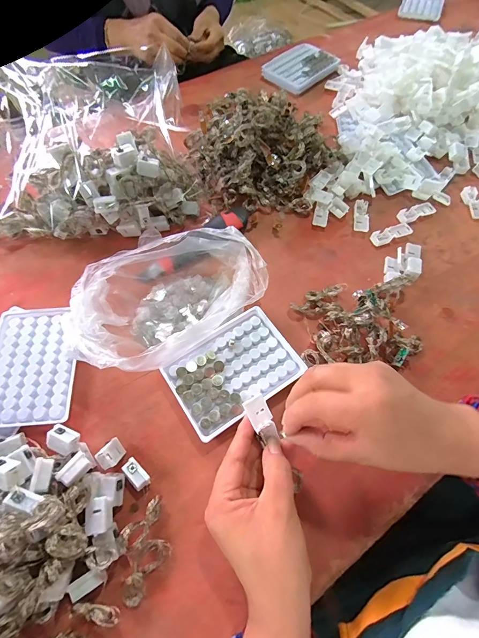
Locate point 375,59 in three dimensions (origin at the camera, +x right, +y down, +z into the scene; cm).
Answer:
(24.7, -47.3, 57.6)

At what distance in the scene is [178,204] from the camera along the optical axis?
42.6cm

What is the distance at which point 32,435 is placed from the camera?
0.31 m

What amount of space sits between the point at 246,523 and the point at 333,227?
0.38m

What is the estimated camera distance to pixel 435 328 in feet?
1.25

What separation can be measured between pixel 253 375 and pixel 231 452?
0.09m

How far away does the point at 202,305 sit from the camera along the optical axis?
38.5 centimetres

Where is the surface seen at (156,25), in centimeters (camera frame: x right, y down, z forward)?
(-15.2, -53.7, 58.1)

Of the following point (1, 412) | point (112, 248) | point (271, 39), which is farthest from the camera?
point (271, 39)

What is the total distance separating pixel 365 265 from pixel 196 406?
28.8 centimetres

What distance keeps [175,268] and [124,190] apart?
11.2 centimetres

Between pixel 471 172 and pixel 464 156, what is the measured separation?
0.094 ft

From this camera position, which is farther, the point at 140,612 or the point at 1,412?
the point at 1,412

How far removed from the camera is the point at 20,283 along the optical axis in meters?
0.40

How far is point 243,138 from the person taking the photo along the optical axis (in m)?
0.43

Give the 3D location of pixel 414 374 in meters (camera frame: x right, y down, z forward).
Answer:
(0.198, 0.063, 0.358)

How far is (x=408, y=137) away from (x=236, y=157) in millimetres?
287

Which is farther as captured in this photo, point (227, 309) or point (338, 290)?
point (338, 290)

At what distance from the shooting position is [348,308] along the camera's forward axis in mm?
389

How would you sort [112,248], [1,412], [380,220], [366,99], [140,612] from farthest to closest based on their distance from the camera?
[366,99], [380,220], [112,248], [1,412], [140,612]

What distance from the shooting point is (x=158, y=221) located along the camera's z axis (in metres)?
0.42

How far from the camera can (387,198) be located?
1.575 feet

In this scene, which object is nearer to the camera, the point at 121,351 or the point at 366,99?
the point at 121,351
